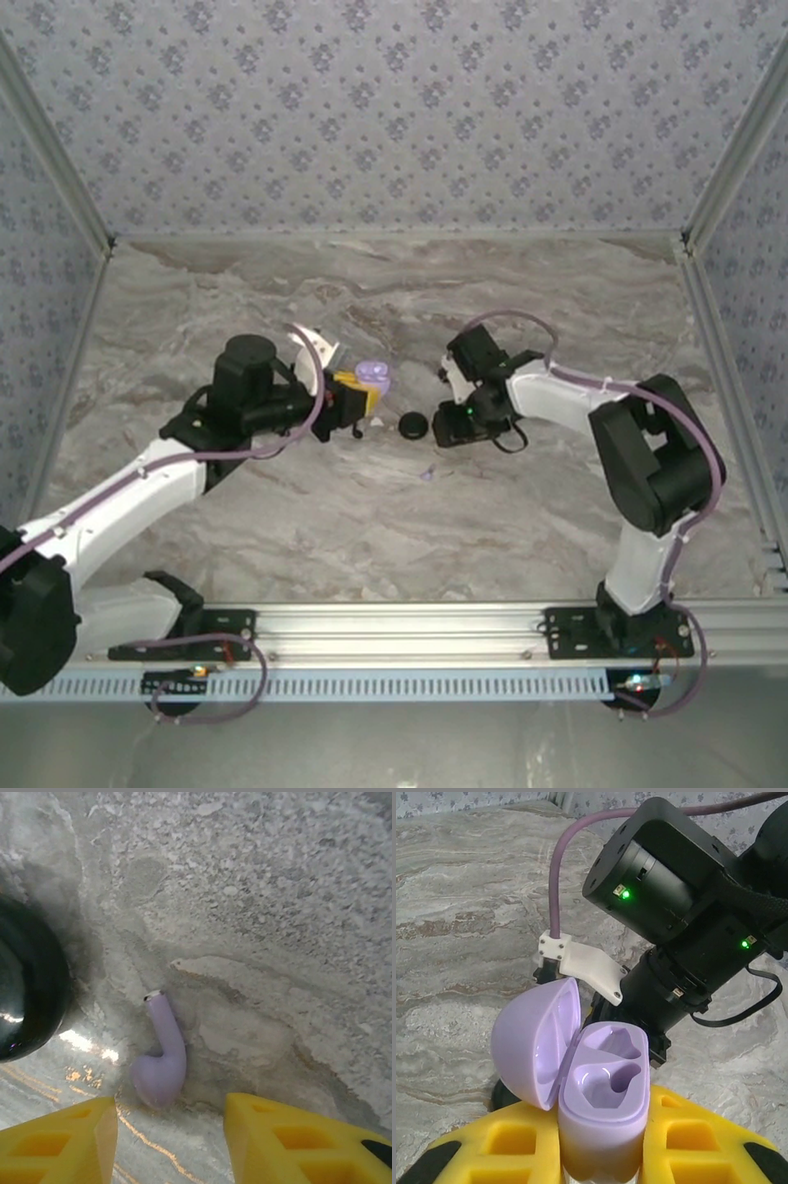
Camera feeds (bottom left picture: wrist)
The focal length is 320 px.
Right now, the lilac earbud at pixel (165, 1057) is 0.6 in from the gripper tips.
